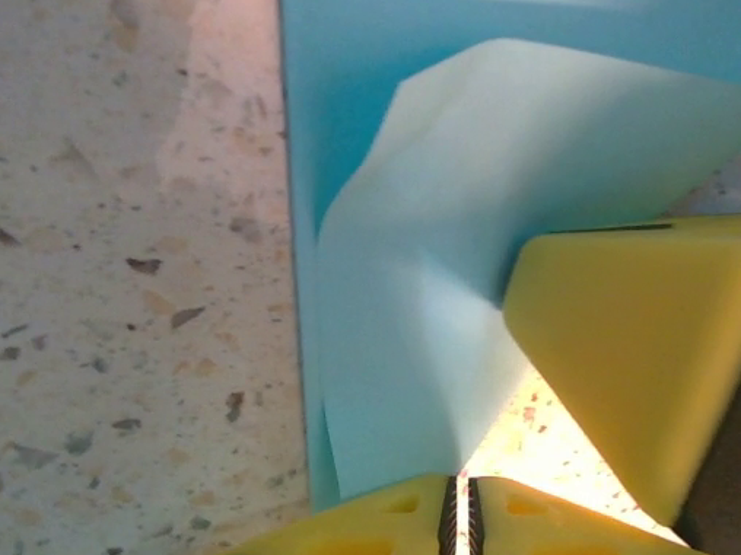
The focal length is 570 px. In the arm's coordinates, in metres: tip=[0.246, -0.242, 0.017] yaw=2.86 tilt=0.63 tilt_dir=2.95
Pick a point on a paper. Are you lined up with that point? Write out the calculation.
Paper: pixel (641, 60)
Going straight down, the gripper lands at: (436, 474)
Offset right in the image: about 0.039 m
Offset up in the image: about 0.066 m
Image right, in the arm's axes = (cos(yaw), sin(yaw)) = (cos(2.86), sin(2.86)) = (-0.961, 0.278)
Image up, in the arm's axes = (-sin(yaw), cos(yaw)) = (-0.278, -0.961)
Move = offset right * image right + offset up * image up = 0.039 * (-0.961, 0.278) + 0.066 * (-0.278, -0.961) = (-0.056, -0.053) m
Target = tip + move = (0.246, -0.242) + (-0.056, -0.053) = (0.190, -0.295) m
Distance to move = sqrt((-0.056)^2 + (-0.053)^2) = 0.077 m
Lined up (within 0.02 m)? 0.077 >= 0.02, so no
